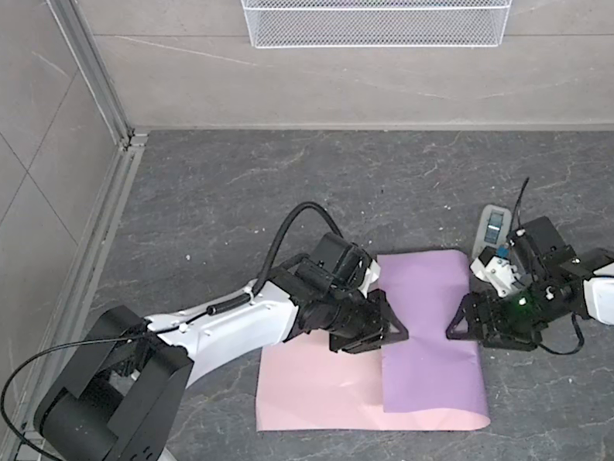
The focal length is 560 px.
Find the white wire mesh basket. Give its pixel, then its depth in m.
(287, 5), 0.952 m
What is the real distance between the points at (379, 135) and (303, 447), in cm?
63.8
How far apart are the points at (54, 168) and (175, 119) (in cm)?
29.7
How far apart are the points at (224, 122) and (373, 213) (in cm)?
41.7
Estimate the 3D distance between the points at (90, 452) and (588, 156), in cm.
104.6
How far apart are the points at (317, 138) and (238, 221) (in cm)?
25.7
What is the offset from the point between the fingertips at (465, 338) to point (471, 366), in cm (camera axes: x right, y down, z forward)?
0.1, 3.2, -3.7
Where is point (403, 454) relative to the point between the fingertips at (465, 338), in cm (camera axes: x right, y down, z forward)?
-9.9, 15.5, -4.7
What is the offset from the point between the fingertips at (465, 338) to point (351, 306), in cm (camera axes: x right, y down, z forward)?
-17.2, -7.2, -10.0
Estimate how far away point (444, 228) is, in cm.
106.7
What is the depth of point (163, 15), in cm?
104.5
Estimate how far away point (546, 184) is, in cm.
113.7
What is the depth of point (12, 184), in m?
0.901
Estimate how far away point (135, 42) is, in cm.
110.1
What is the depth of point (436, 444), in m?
0.827
